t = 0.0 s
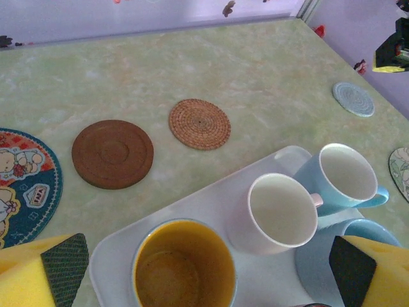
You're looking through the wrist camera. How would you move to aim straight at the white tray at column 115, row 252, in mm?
107 millimeters left; 169 millimeters down

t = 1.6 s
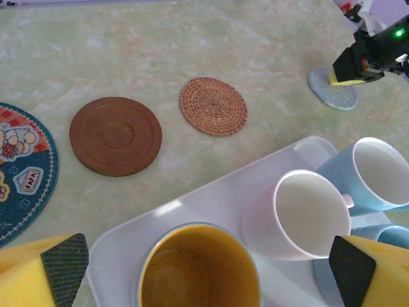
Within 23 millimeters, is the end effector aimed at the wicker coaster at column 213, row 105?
no

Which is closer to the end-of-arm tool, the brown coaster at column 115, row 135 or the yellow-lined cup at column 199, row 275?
the yellow-lined cup

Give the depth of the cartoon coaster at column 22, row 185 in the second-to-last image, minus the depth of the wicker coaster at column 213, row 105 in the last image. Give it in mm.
-79 millimeters

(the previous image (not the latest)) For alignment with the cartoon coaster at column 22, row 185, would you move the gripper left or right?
left

